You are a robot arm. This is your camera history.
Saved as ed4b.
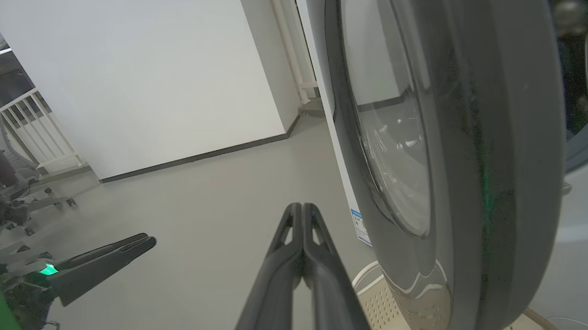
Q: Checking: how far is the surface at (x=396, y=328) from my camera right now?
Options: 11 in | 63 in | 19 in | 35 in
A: 19 in
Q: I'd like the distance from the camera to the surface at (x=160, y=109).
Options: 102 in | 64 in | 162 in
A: 64 in
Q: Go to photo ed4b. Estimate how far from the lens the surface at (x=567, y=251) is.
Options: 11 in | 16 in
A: 11 in
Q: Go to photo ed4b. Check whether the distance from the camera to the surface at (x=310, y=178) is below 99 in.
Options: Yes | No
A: Yes
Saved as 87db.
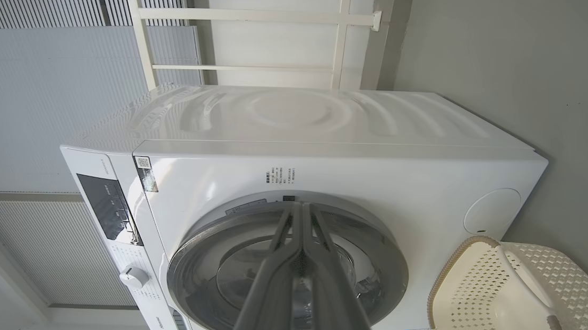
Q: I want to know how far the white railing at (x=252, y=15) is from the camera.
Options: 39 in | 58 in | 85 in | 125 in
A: 39 in
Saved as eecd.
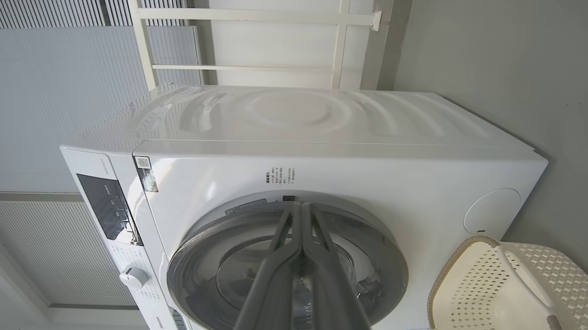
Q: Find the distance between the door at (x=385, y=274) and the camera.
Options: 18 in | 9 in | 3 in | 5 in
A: 18 in
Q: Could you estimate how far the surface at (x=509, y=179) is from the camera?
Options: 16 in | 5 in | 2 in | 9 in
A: 16 in
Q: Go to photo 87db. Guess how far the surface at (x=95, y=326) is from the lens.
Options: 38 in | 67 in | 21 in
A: 67 in
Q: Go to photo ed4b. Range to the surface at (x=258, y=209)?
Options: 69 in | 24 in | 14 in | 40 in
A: 40 in
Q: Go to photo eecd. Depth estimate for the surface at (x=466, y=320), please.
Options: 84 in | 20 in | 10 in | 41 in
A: 20 in
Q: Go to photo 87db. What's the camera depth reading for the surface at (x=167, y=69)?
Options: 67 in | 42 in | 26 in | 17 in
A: 42 in
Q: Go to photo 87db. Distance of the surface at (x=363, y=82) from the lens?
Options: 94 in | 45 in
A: 45 in
